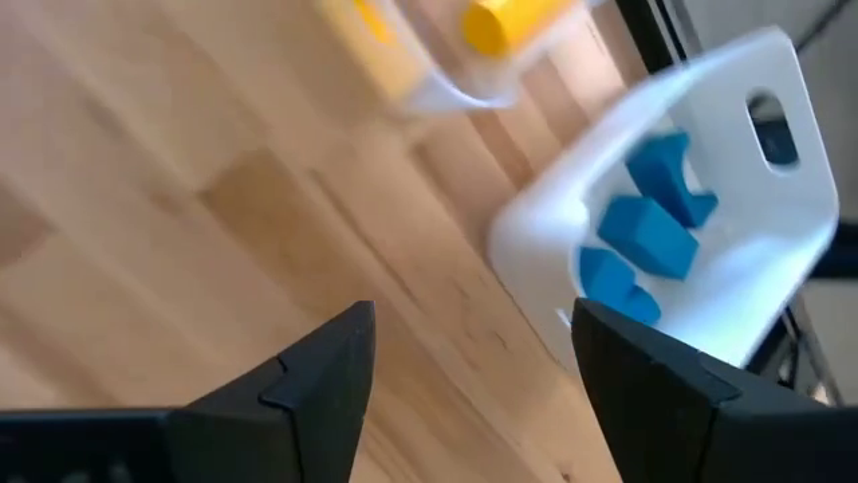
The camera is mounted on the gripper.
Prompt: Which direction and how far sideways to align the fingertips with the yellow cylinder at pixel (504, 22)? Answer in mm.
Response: 23 right

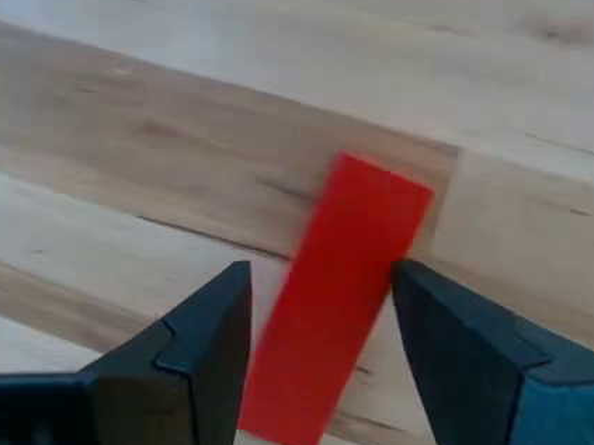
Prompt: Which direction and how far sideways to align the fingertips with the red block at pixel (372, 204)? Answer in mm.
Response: 11 right

